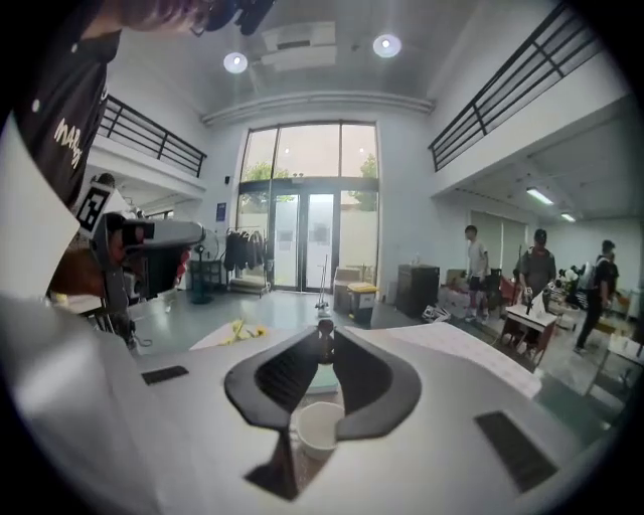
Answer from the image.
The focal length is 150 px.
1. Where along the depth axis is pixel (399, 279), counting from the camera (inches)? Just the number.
106.1
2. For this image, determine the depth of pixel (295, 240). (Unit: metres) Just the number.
3.595
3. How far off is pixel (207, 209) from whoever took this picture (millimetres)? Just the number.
3393
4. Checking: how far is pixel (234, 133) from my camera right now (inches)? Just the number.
129.4
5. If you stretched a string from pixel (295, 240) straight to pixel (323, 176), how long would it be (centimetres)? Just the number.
168.5
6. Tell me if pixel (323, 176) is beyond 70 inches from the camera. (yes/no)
Yes.
